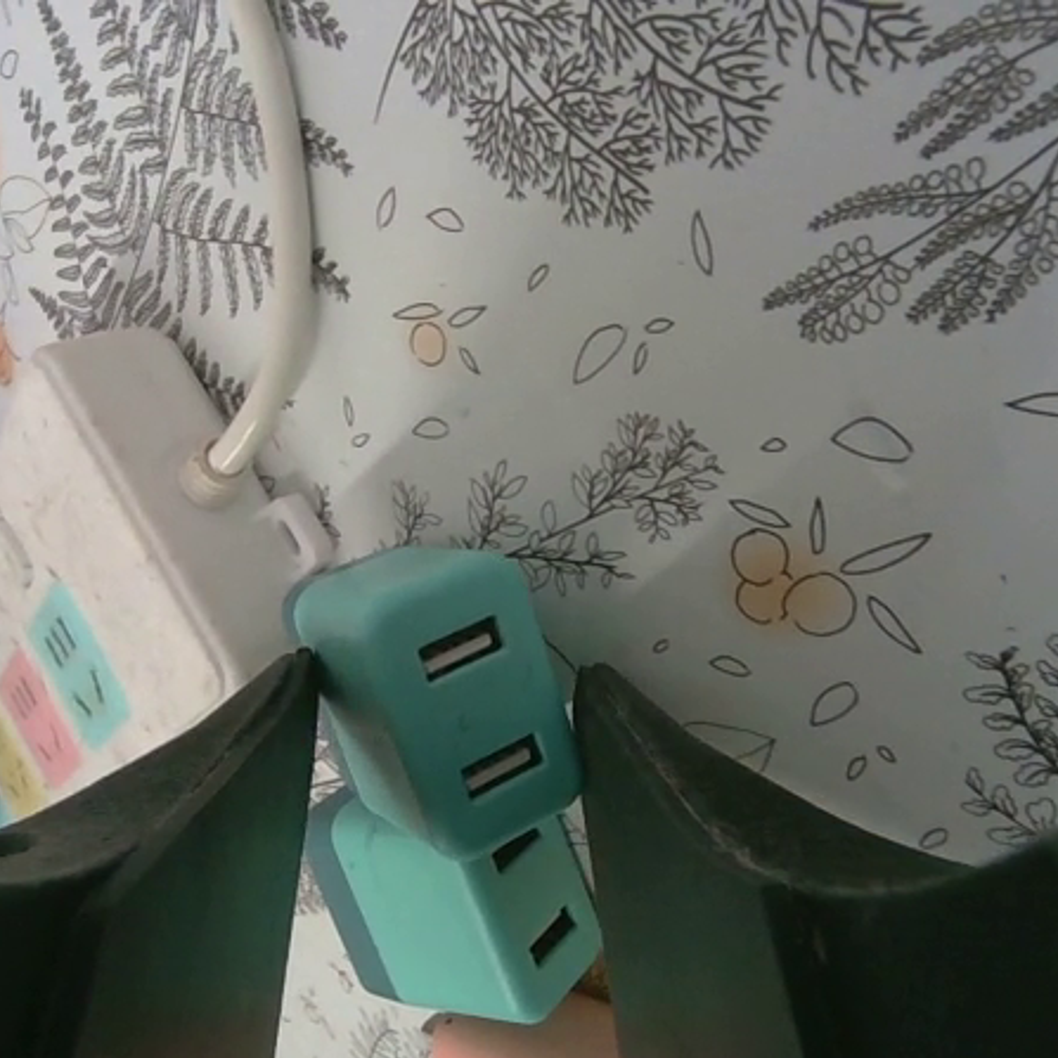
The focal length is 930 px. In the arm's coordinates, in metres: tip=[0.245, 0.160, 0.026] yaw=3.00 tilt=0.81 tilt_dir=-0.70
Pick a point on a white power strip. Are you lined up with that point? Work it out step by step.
White power strip: pixel (50, 569)
Spot straight below the gripper: (445, 683)
Gap right in the picture ≈ -0.102 m
Gap up in the picture ≈ -0.008 m, ignoring height (the point only appears above the landing spot because of the viewpoint)
Picture right, in the arm's axes = (cos(yaw), sin(yaw)) = (cos(3.00), sin(3.00)) = (-0.990, 0.141)
Picture up, in the arm's axes = (-sin(yaw), cos(yaw)) = (-0.141, -0.990)
Move = gap right × picture right + gap up × picture up = -0.102 × (-0.990, 0.141) + (-0.008) × (-0.141, -0.990) = (0.102, -0.006) m
New position = tip + move = (0.245, 0.160) + (0.102, -0.006) = (0.347, 0.154) m
Distance to move = √(0.102² + (-0.006)²) = 0.102 m
Lined up (within 0.02 m)? 0.102 ≥ 0.02, so no
